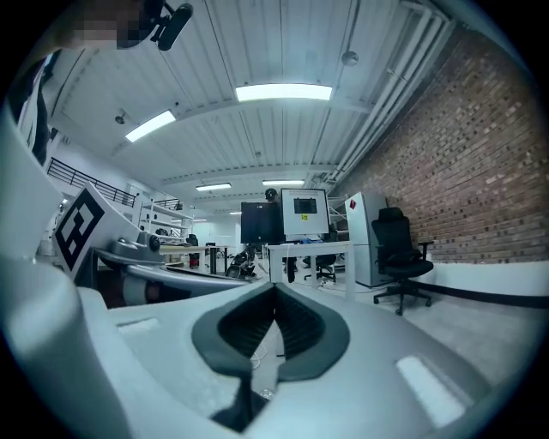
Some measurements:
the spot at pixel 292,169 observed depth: 336.6 centimeters
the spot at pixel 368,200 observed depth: 182.2 centimeters
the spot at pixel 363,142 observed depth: 195.1 centimeters
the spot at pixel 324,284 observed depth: 210.3 centimeters
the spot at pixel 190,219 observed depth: 445.7 centimeters
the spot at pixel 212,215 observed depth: 476.3 centimeters
